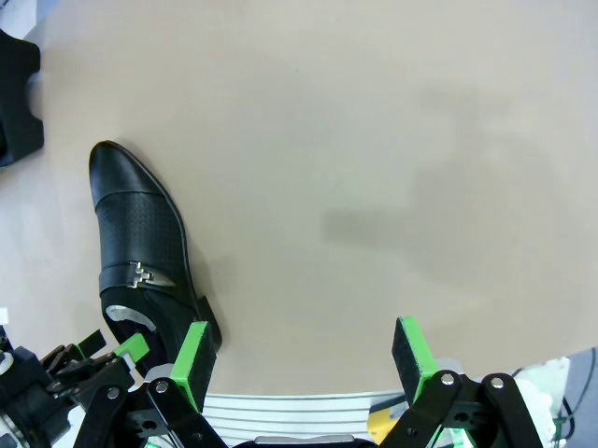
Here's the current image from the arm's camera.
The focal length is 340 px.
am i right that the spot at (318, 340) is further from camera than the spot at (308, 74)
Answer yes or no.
Yes
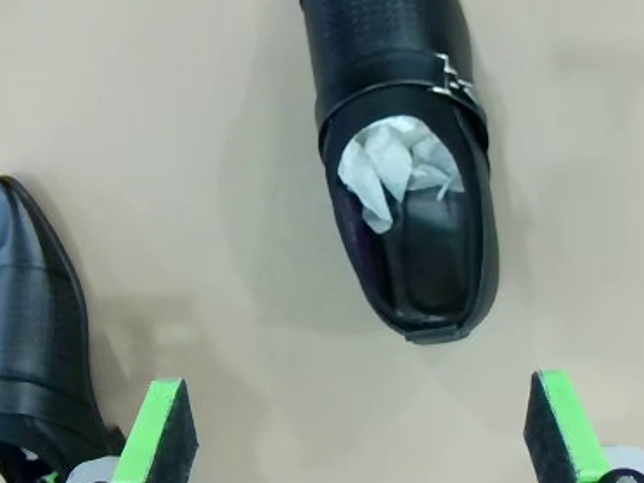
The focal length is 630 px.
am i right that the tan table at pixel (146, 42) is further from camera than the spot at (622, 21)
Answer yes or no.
Yes
